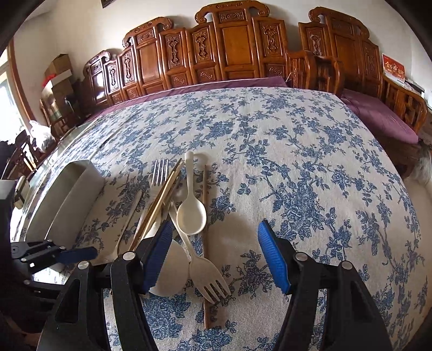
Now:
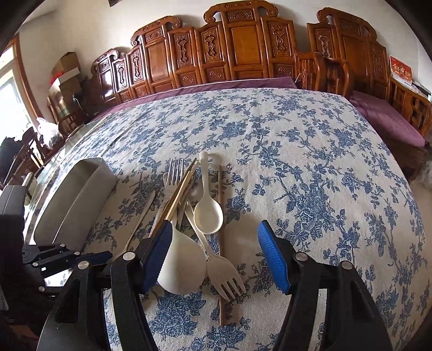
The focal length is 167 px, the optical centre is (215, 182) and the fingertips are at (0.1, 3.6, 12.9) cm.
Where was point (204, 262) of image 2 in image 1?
[186, 264]
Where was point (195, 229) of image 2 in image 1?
[179, 230]
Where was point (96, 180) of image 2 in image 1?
[84, 182]
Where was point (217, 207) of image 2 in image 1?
[201, 207]
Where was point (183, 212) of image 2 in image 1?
[167, 213]
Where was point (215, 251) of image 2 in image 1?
[199, 253]
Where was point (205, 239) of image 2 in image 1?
[189, 241]
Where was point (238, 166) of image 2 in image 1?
[223, 166]
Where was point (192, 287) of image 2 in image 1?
[176, 289]
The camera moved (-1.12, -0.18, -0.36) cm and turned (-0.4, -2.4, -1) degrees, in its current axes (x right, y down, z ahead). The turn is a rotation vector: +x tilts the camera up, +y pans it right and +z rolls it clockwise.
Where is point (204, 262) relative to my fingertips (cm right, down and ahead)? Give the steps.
In image 1: (186, 264)
Lens distortion: too large to triangulate
Depth: about 13.5 cm
Right of the camera: about -1.0 cm
Down from the camera: about 7.1 cm
From the fingertips = (right, down, depth) - fingertips = (-1.0, 7.1, 13.5) - (0.1, 3.6, 12.9) = (-1.1, 3.5, 0.6) cm
Between the fingers? no
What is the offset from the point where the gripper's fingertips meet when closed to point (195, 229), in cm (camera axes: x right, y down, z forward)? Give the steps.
In image 1: (179, 230)
Lens distortion: small
Corrected for the turn = (179, 230) rotated by (0.4, 2.4, 1) degrees = (186, 228)
Disparity in x = 186 - 195 = -9 px, too small to triangulate
Depth: about 17.4 cm
Right of the camera: about -2.1 cm
Down from the camera: about 5.1 cm
From the fingertips = (right, down, depth) - fingertips = (-2.1, 5.1, 17.4) - (0.1, 3.6, 12.9) = (-2.2, 1.5, 4.5) cm
Between the fingers? no
